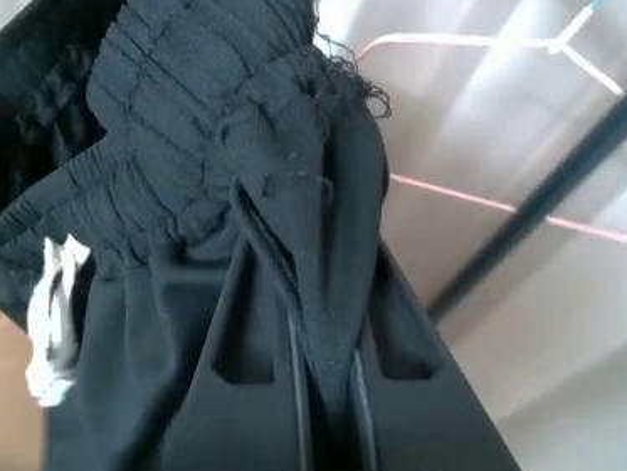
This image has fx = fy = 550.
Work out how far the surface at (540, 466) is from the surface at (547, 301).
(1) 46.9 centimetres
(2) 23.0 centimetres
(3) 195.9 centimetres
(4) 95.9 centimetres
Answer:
2
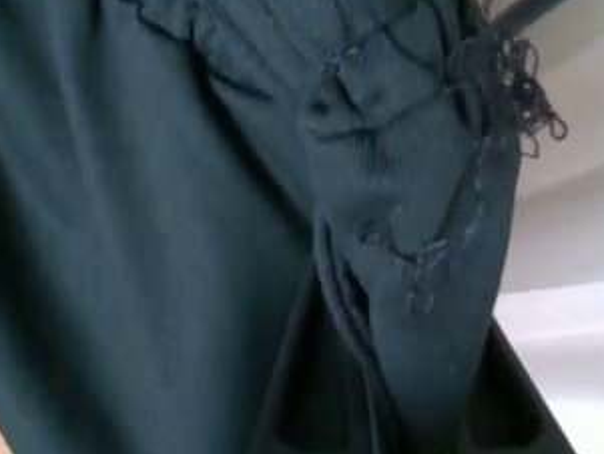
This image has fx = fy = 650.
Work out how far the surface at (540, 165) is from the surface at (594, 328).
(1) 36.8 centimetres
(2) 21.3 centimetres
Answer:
2
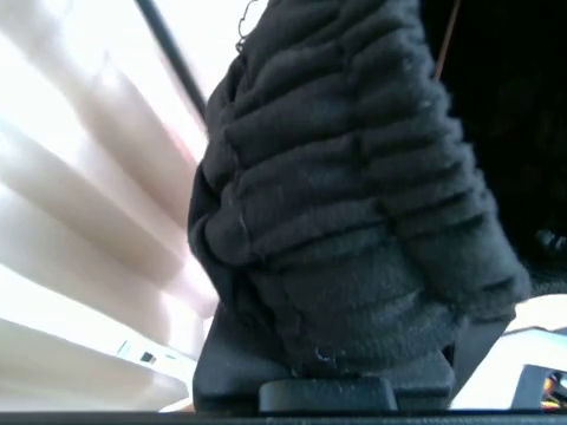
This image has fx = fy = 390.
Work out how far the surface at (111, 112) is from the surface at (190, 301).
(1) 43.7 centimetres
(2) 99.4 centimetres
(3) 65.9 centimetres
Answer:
3
